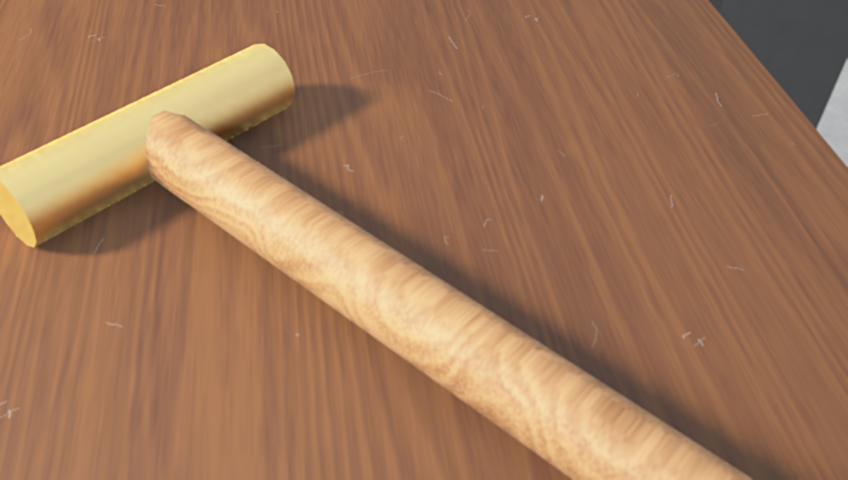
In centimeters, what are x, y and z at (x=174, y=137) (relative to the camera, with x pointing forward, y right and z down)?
(27.9, -8.3, -3.4)

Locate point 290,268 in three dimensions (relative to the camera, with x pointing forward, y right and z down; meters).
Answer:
(0.252, -0.040, 0.009)

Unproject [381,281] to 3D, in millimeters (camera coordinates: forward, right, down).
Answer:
(235, -12, 12)

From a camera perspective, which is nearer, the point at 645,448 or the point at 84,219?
the point at 645,448

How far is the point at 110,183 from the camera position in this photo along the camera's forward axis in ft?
0.91

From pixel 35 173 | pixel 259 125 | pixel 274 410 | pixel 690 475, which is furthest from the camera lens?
pixel 259 125

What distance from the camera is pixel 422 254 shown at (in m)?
0.28

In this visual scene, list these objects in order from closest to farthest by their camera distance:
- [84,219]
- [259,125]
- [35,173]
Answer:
[35,173]
[84,219]
[259,125]

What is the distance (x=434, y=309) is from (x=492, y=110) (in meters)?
0.14

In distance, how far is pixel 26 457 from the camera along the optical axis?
0.22 m

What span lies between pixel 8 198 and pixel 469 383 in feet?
0.51

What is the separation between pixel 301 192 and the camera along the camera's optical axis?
263 millimetres

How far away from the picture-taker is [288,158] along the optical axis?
1.028ft

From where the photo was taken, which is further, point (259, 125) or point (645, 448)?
point (259, 125)

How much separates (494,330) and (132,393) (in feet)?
0.34

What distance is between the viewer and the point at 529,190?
12.00 inches

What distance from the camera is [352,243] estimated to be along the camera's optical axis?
244 millimetres

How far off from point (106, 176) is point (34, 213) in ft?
0.08

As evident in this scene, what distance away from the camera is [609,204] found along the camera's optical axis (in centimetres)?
30.1

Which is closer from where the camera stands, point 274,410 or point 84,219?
point 274,410

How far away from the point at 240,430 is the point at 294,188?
78 millimetres

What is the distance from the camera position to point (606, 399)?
20.7 cm

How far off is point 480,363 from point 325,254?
0.190 feet
